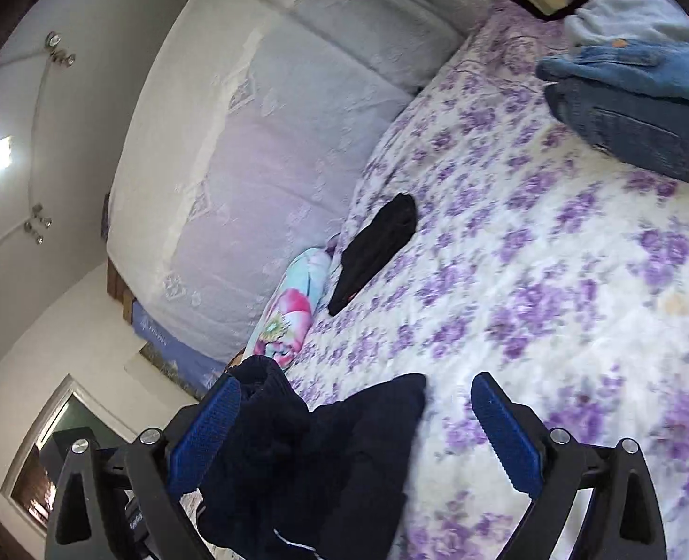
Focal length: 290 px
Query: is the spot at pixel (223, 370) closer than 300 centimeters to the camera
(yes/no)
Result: Yes
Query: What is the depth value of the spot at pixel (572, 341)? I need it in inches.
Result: 5.1 inches
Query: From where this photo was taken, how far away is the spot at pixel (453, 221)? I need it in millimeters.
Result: 409 millimeters
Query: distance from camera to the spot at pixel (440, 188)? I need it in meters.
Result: 0.561 meters
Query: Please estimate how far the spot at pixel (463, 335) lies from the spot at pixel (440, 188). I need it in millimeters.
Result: 415 millimeters
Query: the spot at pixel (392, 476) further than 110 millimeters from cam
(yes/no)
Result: Yes
